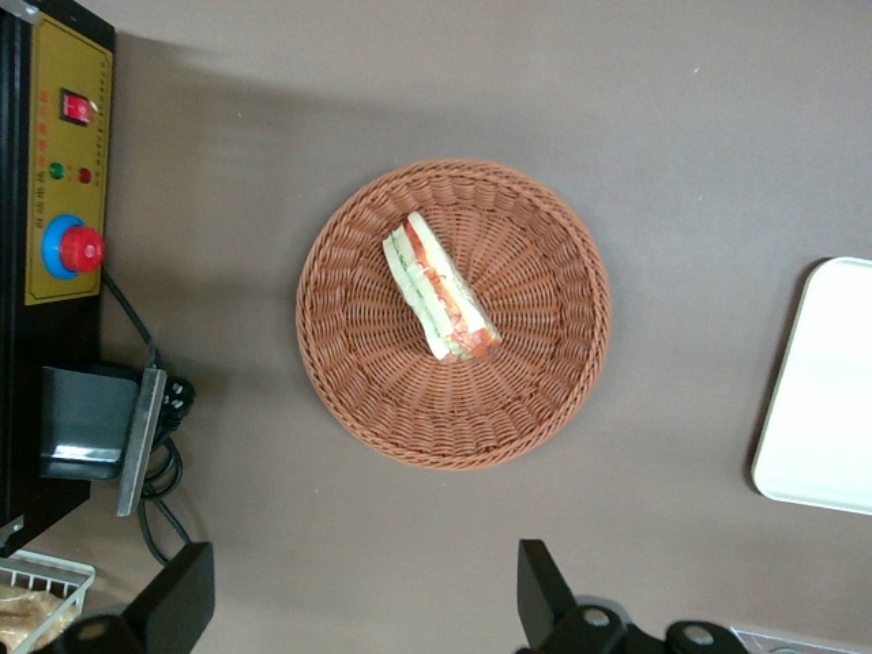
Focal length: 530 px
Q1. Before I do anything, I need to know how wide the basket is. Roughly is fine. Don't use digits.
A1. twenty-nine centimetres

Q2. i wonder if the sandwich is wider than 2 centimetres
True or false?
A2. true

